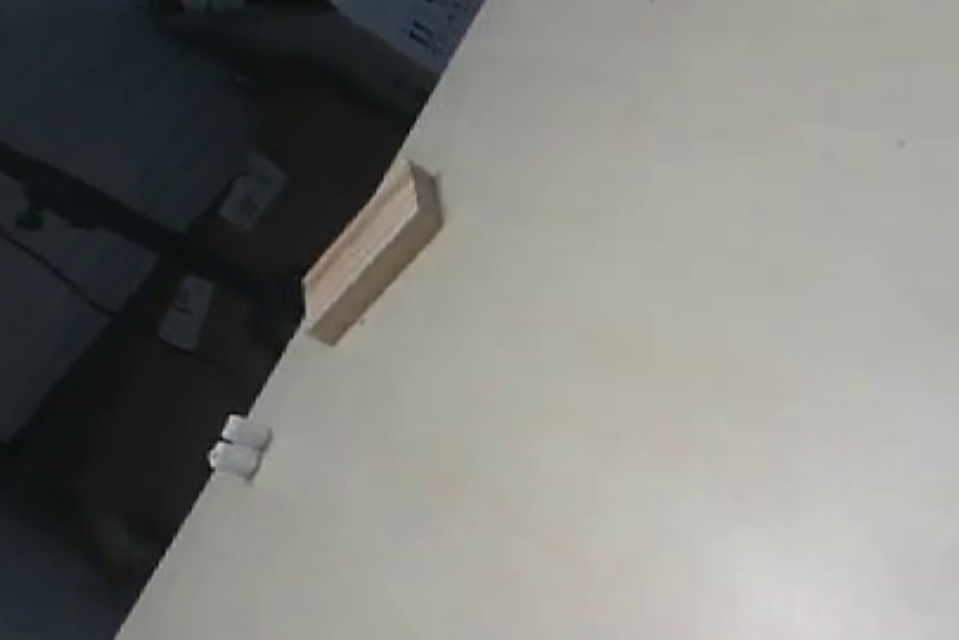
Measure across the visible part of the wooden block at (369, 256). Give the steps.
Real span ≈ 12.5 cm
Edges: (308, 335), (432, 176)
Span in the image = √((432 - 308)² + (335 - 176)²) = 202 px
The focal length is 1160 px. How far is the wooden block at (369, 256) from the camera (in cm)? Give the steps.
Depth = focal length · real span / span in the image = 1160 · 12.5 / 202 = 71.8 cm
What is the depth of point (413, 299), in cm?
68.1
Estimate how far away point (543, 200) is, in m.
0.613
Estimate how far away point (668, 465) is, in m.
0.450
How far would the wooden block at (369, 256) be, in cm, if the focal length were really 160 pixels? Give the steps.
Depth = focal length · real span / span in the image = 160 · 12.5 / 202 = 9.9 cm
